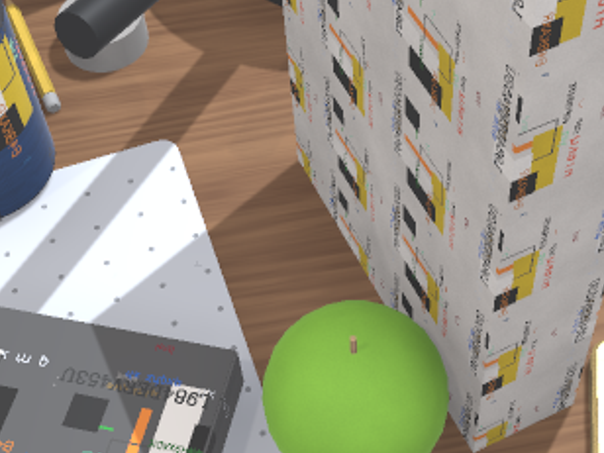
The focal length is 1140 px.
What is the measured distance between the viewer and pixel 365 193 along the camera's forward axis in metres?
0.493

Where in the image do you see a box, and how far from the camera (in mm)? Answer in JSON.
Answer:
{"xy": [467, 22], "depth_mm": 320}

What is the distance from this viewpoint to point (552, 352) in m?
0.447

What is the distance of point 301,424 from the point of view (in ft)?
1.456

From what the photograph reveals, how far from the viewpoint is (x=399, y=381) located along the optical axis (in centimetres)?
44.2

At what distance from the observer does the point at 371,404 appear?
437mm

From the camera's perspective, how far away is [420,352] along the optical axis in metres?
0.453

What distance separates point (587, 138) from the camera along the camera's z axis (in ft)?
1.103

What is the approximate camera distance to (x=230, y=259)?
55.8 centimetres

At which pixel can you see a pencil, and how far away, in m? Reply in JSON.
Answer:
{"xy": [32, 57], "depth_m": 0.635}
